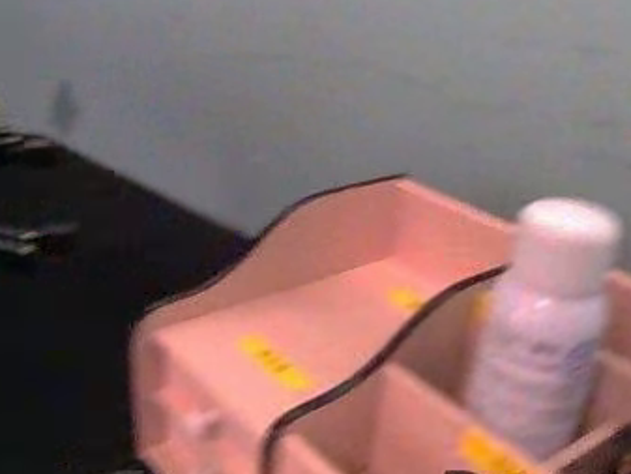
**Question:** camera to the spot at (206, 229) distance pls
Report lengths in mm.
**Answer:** 701 millimeters.

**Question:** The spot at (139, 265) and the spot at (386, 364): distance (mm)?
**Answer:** 346 millimeters.

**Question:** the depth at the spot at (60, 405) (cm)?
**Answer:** 44.4 centimeters.

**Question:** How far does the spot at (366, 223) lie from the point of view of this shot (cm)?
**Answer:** 45.5 centimeters.

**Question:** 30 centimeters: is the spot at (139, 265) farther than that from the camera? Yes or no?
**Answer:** Yes.

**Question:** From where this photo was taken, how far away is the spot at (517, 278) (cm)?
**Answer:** 28.4 centimeters.

